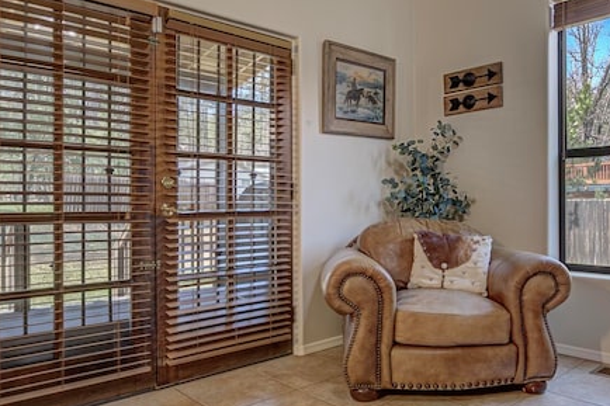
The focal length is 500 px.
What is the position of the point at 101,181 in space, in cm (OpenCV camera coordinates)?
(-100, -11, 256)

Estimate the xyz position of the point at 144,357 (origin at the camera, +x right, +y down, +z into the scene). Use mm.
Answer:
(-836, 810, 2710)

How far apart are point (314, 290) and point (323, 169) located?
32.3 inches

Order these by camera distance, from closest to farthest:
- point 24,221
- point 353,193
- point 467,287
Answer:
1. point 24,221
2. point 467,287
3. point 353,193

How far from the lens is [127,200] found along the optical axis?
264 cm

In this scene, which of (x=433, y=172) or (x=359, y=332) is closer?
(x=359, y=332)

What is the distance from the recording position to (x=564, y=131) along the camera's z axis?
3.18m

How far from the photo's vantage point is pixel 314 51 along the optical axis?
3357mm

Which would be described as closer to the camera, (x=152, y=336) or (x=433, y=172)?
(x=152, y=336)

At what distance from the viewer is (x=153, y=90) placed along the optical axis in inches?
107

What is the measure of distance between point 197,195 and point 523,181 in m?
2.13

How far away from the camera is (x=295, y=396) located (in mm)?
2599

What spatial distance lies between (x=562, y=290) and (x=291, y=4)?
2359 mm

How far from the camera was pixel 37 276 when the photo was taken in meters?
2.41

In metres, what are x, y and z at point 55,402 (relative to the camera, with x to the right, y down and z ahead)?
(-1.17, 0.94, 2.49)

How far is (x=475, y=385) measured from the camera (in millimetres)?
2424

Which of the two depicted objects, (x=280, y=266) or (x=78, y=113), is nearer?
(x=78, y=113)

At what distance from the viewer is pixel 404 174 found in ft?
12.7

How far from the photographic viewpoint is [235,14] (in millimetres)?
2997

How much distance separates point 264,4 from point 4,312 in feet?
7.13

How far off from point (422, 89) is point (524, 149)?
1.03 m

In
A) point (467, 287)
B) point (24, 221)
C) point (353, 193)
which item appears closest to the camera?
point (24, 221)

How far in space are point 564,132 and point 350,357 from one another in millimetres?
2063
